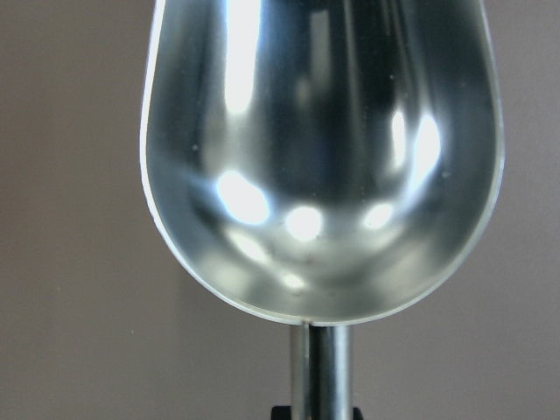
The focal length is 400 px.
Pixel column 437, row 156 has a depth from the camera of 0.137 metres.
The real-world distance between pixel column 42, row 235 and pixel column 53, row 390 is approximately 0.104 metres.
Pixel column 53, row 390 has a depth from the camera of 0.265 metres.
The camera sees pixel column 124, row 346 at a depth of 0.256 metres.
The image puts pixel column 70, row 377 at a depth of 0.263 metres.
